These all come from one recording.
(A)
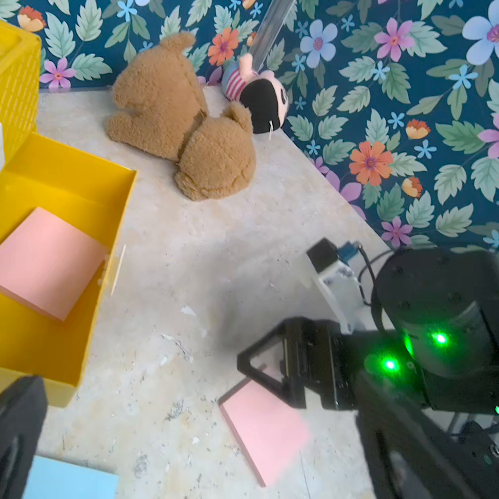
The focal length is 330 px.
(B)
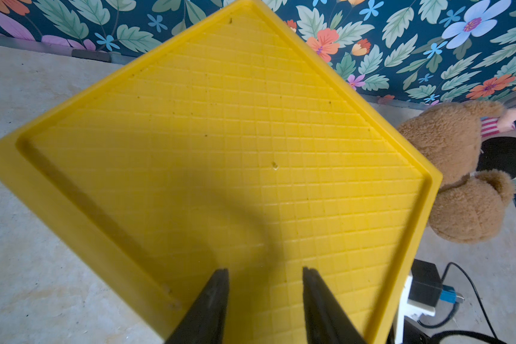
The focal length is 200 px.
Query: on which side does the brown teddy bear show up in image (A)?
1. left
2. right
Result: 1
